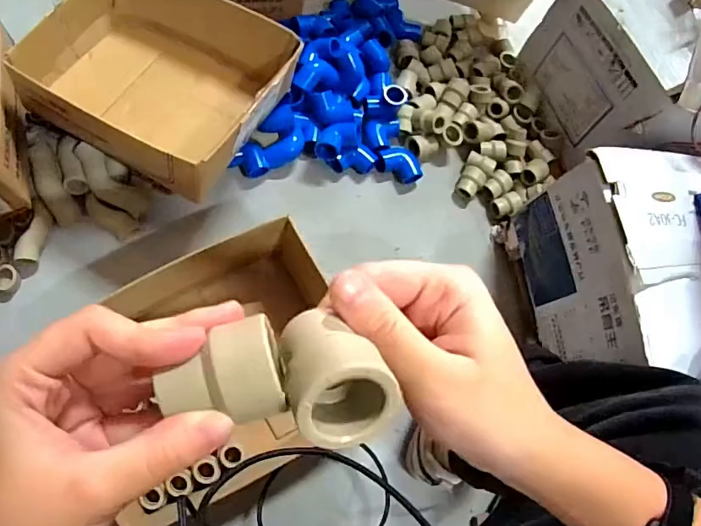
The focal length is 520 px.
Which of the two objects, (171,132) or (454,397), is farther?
(171,132)

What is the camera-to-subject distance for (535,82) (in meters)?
0.761

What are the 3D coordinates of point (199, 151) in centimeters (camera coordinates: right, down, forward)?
(-16.2, -12.7, 54.9)

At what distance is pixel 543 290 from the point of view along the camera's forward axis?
25.39 inches

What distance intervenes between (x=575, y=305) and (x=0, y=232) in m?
0.713

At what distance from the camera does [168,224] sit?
23.92 inches

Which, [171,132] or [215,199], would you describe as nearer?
[171,132]

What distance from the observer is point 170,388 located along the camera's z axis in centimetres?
15.3

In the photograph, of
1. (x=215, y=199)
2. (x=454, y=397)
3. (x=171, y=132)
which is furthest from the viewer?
(x=215, y=199)

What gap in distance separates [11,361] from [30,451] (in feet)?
0.096

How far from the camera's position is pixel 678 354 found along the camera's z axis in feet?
1.593

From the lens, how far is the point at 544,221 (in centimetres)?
63.0

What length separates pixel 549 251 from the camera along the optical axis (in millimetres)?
629

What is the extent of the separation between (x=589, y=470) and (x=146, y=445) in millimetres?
163

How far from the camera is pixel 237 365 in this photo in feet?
0.493

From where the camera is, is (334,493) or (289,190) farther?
(289,190)

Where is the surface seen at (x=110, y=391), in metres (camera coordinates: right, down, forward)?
(-0.086, 0.045, 0.169)

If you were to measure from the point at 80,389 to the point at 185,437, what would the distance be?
47 mm

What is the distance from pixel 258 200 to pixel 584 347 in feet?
1.452

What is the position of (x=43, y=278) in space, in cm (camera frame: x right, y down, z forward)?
(-38.1, 0.7, 57.1)

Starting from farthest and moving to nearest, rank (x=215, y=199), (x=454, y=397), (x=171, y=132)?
(x=215, y=199) > (x=171, y=132) > (x=454, y=397)

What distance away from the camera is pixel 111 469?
133 millimetres

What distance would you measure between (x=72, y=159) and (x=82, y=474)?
0.539m
